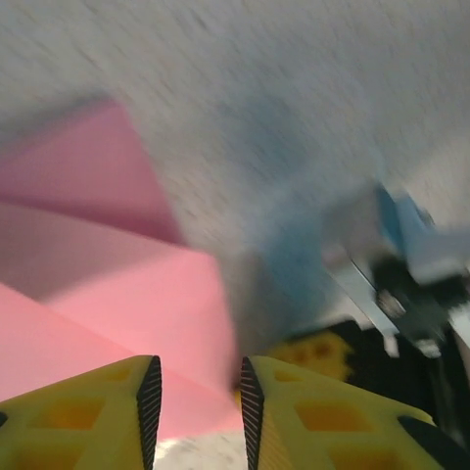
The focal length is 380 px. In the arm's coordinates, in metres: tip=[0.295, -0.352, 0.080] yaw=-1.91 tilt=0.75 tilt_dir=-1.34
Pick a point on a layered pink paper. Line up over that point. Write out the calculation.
Layered pink paper: pixel (127, 283)
Going straight down, the gripper lands at: (93, 310)
Offset right in the image ≈ 0.015 m
Offset up in the image ≈ 0.009 m
Image right, in the arm's axes = (cos(yaw), sin(yaw)) = (cos(-1.91), sin(-1.91)) = (-0.333, -0.943)
Image up, in the arm's axes = (-sin(yaw), cos(yaw)) = (0.943, -0.333)
Move = offset right · image right + offset up · image up = 0.015 · (-0.333, -0.943) + 0.009 · (0.943, -0.333) = (0.003, -0.017) m
Goal = tip + move = (0.295, -0.352) + (0.003, -0.017) = (0.298, -0.369) m
Length of the move = √(0.003² + (-0.017)²) = 0.017 m
Already lined up (within 0.02 m)? 0.017 < 0.02, so yes
